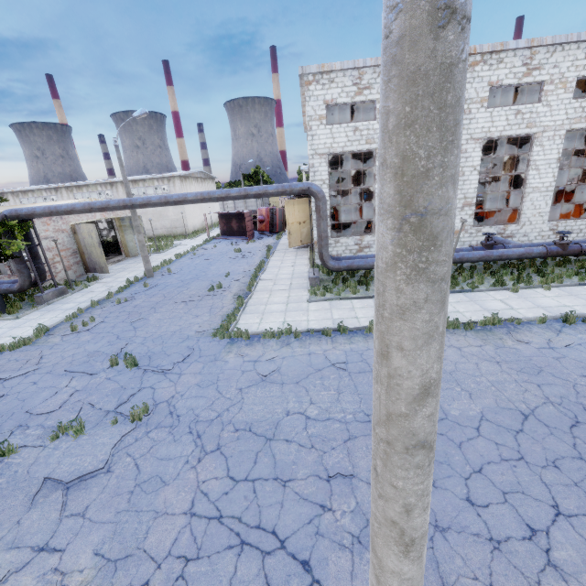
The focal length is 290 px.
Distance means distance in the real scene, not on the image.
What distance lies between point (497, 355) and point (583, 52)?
1848cm

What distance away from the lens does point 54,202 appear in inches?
919

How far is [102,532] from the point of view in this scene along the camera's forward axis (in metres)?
4.93

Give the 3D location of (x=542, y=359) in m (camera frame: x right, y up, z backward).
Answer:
(7.09, -1.89, -8.32)

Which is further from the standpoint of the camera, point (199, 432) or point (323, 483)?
point (199, 432)

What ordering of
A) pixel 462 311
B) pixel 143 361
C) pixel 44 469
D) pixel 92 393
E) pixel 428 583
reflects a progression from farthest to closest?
pixel 462 311 → pixel 143 361 → pixel 92 393 → pixel 44 469 → pixel 428 583

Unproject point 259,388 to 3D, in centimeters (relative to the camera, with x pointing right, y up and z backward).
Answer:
(-93, -267, -816)

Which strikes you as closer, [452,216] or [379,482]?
[452,216]

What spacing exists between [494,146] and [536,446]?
3703 centimetres

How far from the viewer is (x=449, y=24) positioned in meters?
1.11

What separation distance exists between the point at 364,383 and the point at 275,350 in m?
3.32

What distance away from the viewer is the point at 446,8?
1.09 m

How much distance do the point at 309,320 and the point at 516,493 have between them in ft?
26.4

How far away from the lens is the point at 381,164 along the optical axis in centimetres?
140

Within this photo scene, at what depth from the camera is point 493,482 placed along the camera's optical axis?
16.9ft

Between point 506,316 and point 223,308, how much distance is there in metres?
11.8

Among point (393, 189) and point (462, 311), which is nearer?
point (393, 189)

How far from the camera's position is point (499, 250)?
49.0 ft

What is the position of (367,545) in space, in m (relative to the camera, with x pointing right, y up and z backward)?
(1.13, -3.82, -4.44)

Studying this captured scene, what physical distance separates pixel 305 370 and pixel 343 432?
2550 millimetres

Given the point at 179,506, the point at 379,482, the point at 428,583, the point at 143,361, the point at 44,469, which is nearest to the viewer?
the point at 379,482

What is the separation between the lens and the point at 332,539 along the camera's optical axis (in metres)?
4.54

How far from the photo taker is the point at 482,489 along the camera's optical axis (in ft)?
16.6
